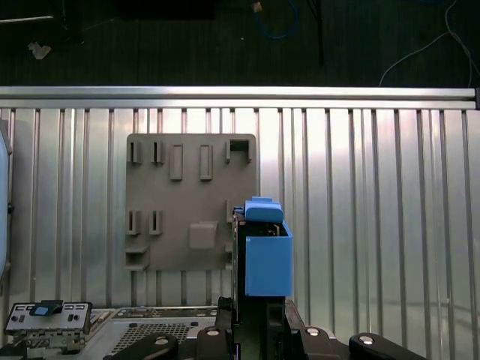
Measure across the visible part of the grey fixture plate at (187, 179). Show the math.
Real size ≈ 21.3 cm
Edge pixels: (190, 269), (191, 134)
Size in pixels = √((191 - 190)² + (269 - 134)²) = 135 px
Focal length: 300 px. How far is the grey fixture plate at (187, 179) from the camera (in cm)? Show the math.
Depth = focal length × real size / size in pixels = 300 × 21.3 / 135 = 47.3 cm
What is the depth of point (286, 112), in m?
0.490
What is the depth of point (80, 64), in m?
1.279
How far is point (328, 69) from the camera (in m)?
1.320
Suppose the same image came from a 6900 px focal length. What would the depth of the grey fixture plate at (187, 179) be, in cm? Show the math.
Depth = focal length × real size / size in pixels = 6900 × 21.3 / 135 = 1088.7 cm
